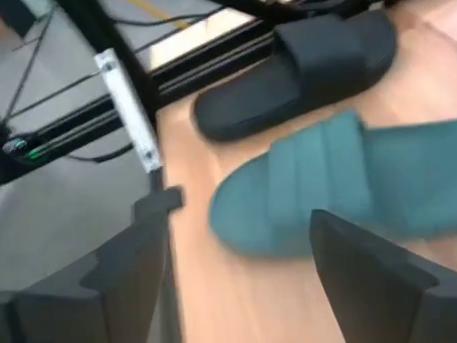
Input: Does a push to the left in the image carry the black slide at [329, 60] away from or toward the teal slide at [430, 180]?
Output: away from
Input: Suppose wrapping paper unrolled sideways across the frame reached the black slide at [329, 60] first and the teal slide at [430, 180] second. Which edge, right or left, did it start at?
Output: left
